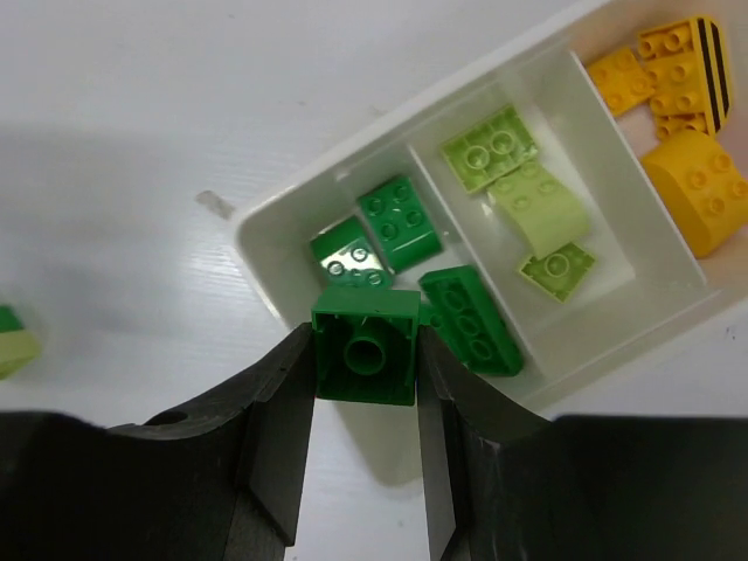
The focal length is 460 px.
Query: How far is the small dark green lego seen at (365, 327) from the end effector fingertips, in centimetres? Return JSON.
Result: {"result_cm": 1.2}
